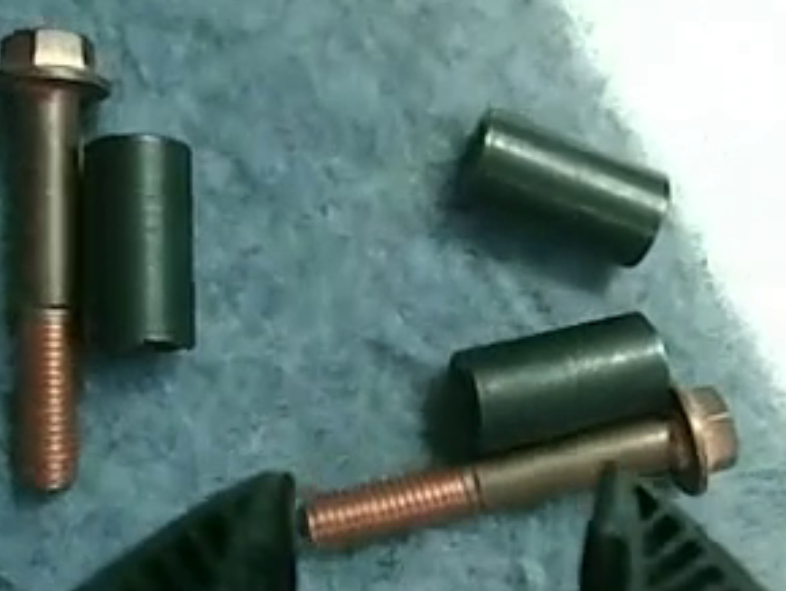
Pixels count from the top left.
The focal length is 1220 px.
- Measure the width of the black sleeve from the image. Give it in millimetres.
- Around 18 mm
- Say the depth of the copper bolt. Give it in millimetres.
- Around 206 mm
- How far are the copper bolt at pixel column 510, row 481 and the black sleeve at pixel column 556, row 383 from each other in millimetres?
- Around 18 mm
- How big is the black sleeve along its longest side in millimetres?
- Around 36 mm
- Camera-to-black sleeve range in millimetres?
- Around 205 mm
